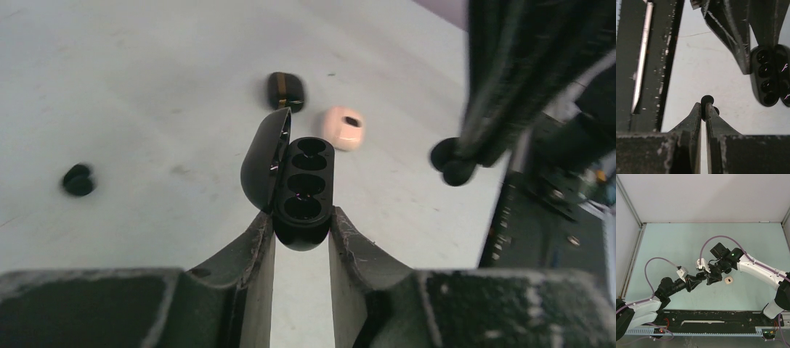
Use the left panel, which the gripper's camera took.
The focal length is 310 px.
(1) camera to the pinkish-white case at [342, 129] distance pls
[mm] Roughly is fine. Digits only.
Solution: 320
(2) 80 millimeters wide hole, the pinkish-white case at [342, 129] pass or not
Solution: yep
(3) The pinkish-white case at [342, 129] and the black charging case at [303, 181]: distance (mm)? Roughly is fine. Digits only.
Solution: 193
